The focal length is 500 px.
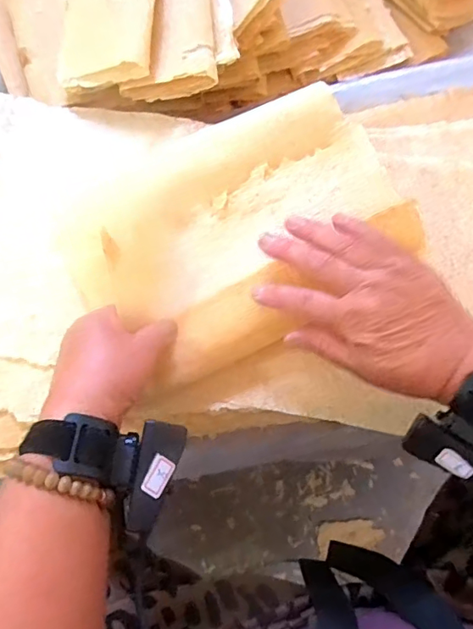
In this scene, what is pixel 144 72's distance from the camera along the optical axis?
1.579ft

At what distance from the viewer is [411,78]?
548 millimetres

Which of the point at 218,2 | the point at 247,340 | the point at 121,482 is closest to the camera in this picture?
the point at 121,482

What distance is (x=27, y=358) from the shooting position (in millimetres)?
424

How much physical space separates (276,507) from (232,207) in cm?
66.9

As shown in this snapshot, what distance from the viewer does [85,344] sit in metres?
0.350

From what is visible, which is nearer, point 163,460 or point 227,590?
point 163,460

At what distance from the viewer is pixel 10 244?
1.496 ft

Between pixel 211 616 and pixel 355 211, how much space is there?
0.385 meters

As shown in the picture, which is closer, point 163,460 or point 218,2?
point 163,460

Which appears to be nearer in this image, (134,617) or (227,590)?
(134,617)

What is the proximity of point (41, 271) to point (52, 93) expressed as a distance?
0.683 ft

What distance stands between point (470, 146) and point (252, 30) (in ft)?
0.854

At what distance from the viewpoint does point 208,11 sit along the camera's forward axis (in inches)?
20.08

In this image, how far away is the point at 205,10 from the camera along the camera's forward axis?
1.674ft

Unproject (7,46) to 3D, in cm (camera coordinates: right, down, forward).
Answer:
(-26.9, -31.6, 59.1)

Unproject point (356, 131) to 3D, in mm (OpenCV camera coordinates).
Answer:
(98, -150, 410)

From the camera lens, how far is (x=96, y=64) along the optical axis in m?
0.492

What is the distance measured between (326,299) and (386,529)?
71.7cm

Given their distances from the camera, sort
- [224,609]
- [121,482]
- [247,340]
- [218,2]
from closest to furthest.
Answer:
[121,482], [247,340], [224,609], [218,2]

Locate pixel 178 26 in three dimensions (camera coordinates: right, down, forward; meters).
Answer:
(-0.058, -0.286, 0.499)

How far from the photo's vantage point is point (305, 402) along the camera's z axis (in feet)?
1.350

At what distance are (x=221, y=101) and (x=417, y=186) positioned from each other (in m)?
0.257
